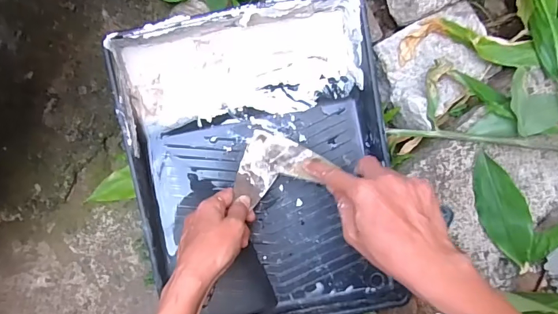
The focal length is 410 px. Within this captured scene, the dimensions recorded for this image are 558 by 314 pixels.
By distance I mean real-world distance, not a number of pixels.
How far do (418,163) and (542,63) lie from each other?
184 mm

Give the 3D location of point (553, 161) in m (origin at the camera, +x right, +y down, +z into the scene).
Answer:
(0.309, 0.005, 0.493)

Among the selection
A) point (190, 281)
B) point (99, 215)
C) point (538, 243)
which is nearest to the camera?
point (190, 281)

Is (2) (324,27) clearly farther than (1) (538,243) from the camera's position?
Yes

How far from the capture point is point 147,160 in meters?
0.469

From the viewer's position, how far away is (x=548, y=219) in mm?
500

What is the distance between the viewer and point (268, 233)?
0.494 metres

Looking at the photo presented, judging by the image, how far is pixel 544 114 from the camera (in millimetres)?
501

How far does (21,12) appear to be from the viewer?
0.476 meters

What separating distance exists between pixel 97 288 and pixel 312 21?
0.415 meters

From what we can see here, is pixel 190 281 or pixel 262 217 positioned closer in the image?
pixel 190 281

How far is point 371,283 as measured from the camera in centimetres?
49.2

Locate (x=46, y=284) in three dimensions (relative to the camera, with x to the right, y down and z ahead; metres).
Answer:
(-0.279, 0.153, 0.474)

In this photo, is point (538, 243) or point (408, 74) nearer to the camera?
point (538, 243)

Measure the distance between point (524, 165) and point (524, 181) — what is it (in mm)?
19

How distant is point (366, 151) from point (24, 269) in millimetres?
429

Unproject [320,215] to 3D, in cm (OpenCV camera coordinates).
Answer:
(4.7, 6.9, 49.1)

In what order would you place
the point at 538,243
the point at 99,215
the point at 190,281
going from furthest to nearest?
the point at 99,215 > the point at 538,243 > the point at 190,281

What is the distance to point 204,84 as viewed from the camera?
49.1 centimetres

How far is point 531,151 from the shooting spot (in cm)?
48.9

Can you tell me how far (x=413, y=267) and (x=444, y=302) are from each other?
0.105ft

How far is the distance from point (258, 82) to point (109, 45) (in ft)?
0.581

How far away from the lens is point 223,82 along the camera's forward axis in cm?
49.2
